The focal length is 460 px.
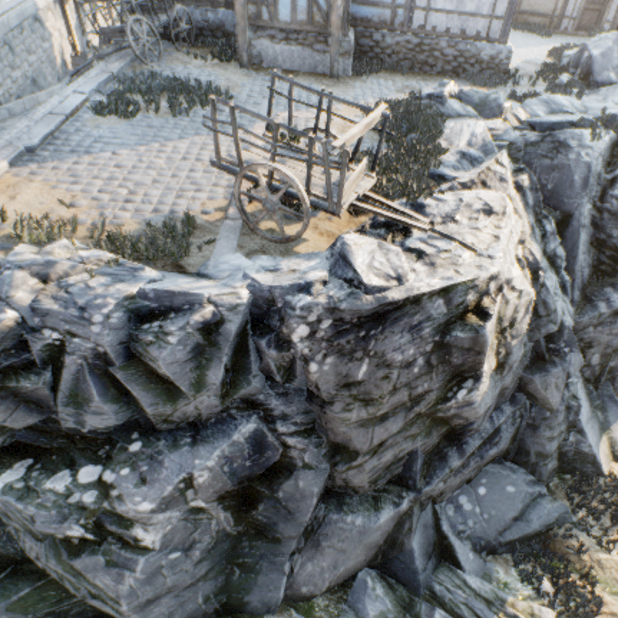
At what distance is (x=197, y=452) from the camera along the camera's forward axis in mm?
6386

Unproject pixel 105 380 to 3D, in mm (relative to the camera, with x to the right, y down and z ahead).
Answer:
(-2557, 939, 6120)

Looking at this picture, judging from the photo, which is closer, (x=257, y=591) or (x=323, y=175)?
(x=323, y=175)

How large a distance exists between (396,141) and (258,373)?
6.45 metres

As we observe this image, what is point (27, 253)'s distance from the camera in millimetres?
5962

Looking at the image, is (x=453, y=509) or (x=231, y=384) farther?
(x=453, y=509)

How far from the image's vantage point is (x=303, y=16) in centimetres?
1348

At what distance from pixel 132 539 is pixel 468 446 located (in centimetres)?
630

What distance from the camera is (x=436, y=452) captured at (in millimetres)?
8847

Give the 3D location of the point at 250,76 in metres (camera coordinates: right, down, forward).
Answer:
(-1.56, -6.46, 13.54)

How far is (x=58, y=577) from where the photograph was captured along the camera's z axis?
7.24 meters

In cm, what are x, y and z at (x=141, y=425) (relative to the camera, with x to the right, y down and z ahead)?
(-231, 165, 662)

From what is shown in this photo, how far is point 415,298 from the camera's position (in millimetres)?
5881

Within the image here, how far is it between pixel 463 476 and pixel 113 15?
3604 cm

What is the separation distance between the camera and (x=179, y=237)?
6822 mm

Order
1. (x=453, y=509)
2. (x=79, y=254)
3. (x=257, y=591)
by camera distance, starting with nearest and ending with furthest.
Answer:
(x=79, y=254)
(x=257, y=591)
(x=453, y=509)

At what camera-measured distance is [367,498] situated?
8147 mm

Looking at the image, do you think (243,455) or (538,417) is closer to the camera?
(243,455)

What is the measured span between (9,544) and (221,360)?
5332mm

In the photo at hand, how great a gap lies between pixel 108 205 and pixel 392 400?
5371mm

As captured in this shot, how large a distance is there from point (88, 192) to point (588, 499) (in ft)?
43.5

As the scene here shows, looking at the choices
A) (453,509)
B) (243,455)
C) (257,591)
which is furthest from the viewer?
(453,509)

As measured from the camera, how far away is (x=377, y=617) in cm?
886
